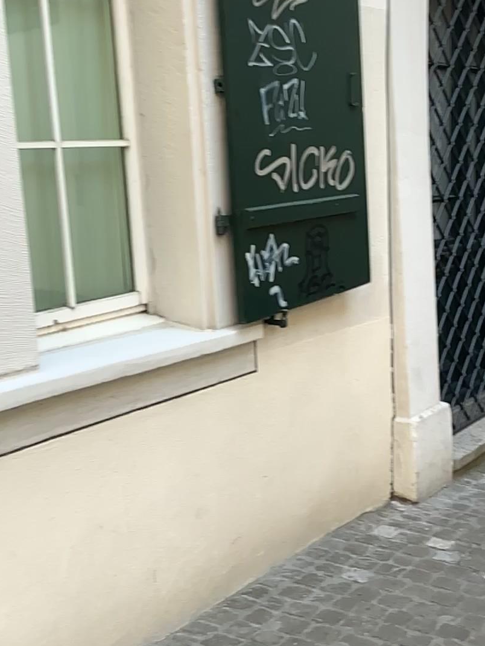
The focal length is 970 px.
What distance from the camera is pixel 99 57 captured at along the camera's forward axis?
123 inches

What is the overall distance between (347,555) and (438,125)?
1.91 meters

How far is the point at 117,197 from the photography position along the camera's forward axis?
321 cm

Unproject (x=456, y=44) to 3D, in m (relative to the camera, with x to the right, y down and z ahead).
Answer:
(0.98, -1.28, 4.37)

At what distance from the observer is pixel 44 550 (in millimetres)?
2634

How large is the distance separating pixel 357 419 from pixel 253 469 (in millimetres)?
698

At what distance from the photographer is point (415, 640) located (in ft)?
9.56

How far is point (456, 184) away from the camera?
14.6 ft

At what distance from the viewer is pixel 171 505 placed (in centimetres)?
304

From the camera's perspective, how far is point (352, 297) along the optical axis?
3.86 meters

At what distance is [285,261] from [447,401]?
173 cm

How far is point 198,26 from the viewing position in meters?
2.95

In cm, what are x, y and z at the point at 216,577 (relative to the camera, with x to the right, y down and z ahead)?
(-8, 85, 324)

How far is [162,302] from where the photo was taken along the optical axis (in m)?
3.22

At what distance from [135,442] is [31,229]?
2.34ft

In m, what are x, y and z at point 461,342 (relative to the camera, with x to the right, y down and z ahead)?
(1.08, 0.10, 4.69)

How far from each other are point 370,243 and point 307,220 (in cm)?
58
